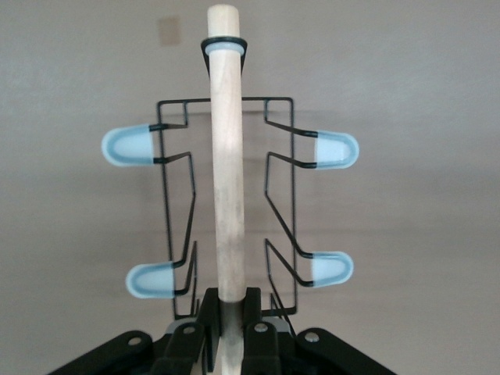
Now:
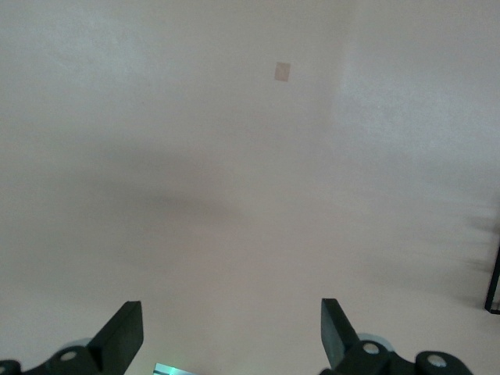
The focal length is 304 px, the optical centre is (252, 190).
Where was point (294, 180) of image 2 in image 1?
hidden
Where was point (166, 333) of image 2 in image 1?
out of view
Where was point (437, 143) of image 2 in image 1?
[421, 80]
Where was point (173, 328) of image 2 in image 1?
out of view
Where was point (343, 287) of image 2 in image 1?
[342, 315]
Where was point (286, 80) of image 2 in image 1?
[177, 41]
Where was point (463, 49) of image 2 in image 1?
out of view
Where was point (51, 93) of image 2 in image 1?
out of view
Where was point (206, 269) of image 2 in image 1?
hidden
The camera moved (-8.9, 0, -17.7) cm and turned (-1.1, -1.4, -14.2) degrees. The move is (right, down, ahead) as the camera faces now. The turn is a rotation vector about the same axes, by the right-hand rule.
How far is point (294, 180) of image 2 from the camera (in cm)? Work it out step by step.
Match in image 1: hidden, so can't triangulate
Depth ~ 54.8 cm
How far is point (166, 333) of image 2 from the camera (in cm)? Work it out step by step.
Match in image 1: out of view, so can't triangulate
Depth ~ 63.5 cm
